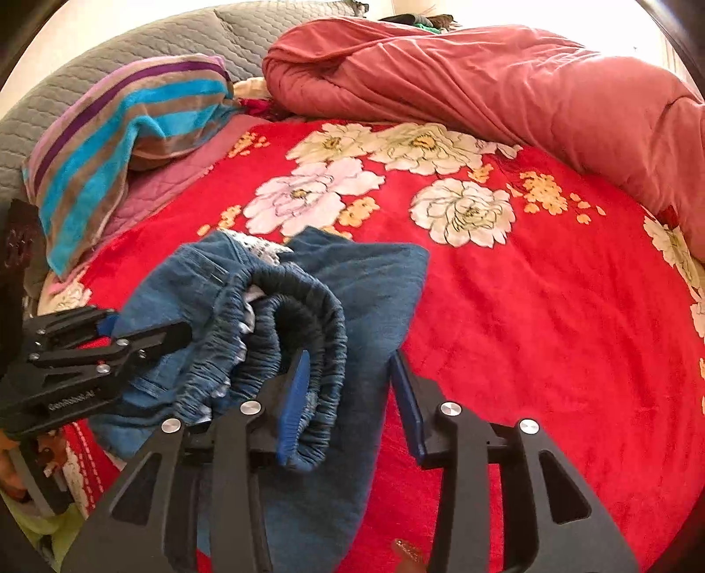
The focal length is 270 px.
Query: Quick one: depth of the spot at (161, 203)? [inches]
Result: The spot at (161, 203) sits about 17.4in away.
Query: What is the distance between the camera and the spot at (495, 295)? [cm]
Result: Approximately 17.9cm.
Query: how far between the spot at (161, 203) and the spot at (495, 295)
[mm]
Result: They're about 594mm apart.
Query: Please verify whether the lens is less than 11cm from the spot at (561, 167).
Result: Nope
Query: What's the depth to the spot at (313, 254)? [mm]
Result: I'd say 187mm.
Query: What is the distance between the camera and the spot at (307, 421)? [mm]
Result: Maybe 105mm.
